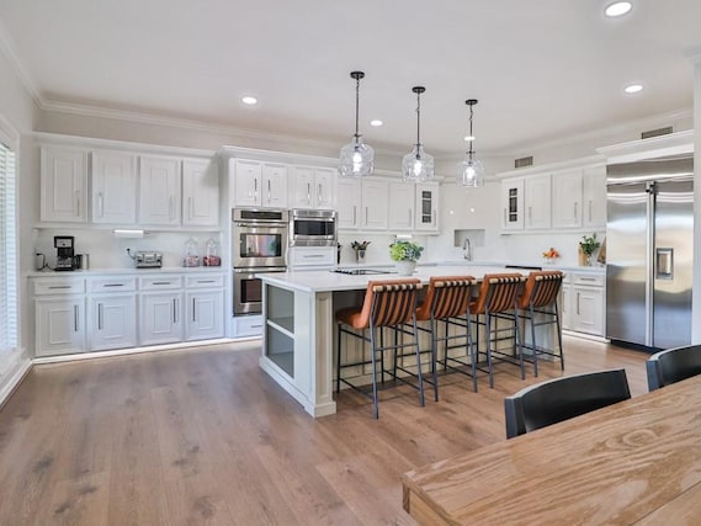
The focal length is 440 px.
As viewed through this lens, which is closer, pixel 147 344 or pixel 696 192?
pixel 696 192

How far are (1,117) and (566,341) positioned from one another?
5.86 m

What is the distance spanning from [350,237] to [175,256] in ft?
8.09

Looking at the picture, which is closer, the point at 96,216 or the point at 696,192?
the point at 696,192

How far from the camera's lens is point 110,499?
2086 mm

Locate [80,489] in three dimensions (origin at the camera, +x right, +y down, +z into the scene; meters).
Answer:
(-1.30, 1.09, 2.17)

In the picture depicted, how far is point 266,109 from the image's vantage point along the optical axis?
16.0 ft

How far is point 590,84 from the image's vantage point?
399 cm

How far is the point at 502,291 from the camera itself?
3.69 metres

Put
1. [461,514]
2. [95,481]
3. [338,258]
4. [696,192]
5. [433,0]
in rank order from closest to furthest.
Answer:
1. [461,514]
2. [95,481]
3. [433,0]
4. [696,192]
5. [338,258]

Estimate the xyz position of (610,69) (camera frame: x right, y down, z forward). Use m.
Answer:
(2.20, -1.64, 3.64)

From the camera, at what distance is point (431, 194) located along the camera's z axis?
7040mm

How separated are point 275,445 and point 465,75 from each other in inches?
131

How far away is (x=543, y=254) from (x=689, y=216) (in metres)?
2.17

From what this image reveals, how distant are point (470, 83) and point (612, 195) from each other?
229 cm

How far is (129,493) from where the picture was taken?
2.14 meters

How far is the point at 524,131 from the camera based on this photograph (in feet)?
18.6

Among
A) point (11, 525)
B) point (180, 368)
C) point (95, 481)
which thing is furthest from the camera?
point (180, 368)

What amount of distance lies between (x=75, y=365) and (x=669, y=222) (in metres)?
6.14

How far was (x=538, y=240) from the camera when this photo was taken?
6.53 m

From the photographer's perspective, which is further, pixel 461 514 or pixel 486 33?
pixel 486 33

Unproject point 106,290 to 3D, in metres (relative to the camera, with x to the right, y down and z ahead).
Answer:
(-2.57, 0.29, 4.75)

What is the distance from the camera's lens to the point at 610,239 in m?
4.92
